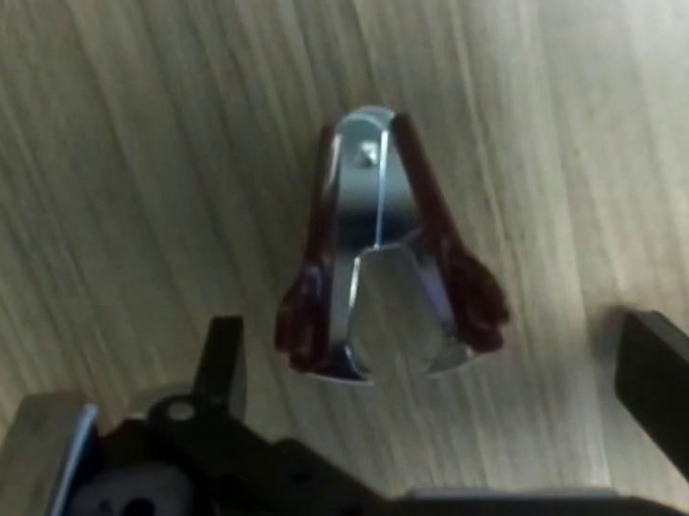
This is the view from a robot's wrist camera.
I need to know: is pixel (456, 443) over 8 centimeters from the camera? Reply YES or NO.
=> YES
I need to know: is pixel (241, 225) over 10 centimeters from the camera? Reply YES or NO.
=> YES
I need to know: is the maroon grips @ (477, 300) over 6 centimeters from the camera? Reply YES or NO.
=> YES
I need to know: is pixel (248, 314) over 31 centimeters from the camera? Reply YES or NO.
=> NO
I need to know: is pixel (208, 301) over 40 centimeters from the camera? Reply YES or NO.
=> NO
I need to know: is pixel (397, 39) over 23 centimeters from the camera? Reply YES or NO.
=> NO
